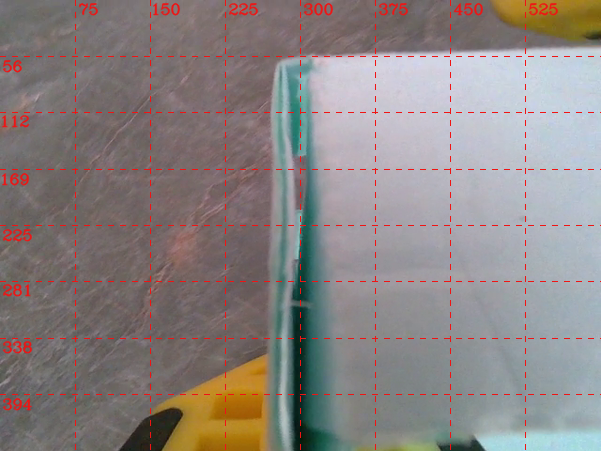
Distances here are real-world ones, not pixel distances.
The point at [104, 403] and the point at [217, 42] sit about 19cm from each other.
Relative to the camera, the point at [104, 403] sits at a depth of 12cm.
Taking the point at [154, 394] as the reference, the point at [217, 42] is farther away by 8cm.
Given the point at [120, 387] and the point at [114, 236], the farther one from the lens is the point at [114, 236].
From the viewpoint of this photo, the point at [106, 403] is 12cm away.
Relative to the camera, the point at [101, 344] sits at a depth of 13cm.
